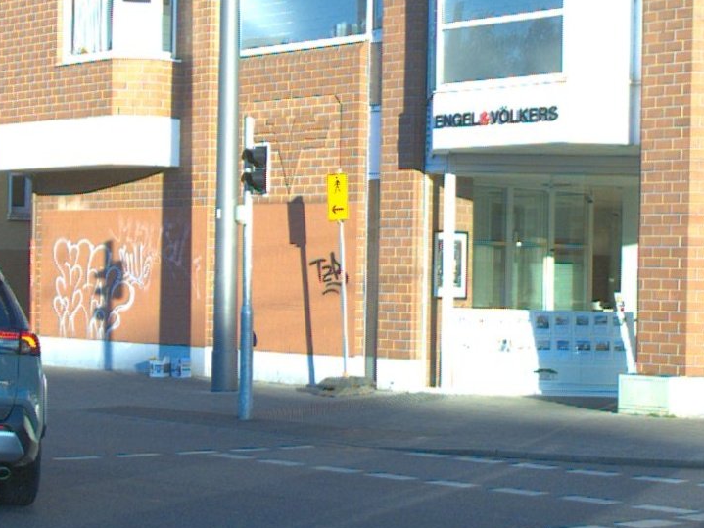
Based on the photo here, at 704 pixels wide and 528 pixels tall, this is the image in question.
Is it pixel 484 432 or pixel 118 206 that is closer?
pixel 484 432

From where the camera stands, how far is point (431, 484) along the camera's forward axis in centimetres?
1279

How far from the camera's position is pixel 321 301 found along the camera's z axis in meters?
23.5

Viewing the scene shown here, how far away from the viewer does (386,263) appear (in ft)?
74.2

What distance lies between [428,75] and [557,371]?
437cm

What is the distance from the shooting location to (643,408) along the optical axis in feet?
62.9

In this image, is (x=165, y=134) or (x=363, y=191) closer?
(x=363, y=191)

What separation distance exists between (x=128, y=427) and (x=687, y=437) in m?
6.10

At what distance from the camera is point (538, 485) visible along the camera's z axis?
505 inches

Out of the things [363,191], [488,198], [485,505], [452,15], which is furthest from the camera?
[488,198]

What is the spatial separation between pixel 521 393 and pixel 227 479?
9.37 meters

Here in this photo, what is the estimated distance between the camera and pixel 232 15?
23.0 meters

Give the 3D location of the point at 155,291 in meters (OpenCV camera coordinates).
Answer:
(-3.27, 0.43, 26.18)

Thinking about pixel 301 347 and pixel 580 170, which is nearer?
pixel 580 170

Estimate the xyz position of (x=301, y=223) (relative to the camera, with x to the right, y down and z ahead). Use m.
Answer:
(-0.77, -0.58, 23.78)

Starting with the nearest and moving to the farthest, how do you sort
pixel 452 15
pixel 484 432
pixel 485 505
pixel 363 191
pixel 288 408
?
pixel 485 505, pixel 484 432, pixel 288 408, pixel 452 15, pixel 363 191

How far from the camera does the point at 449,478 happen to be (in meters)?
13.4

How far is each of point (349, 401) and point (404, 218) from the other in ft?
9.83

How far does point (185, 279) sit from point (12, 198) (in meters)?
12.3

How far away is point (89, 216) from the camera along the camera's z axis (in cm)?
2742

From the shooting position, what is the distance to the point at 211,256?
25281 millimetres

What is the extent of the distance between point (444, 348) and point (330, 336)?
2.04 metres

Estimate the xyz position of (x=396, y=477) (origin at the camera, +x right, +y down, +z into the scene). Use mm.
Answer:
(370, 1712, 13308)
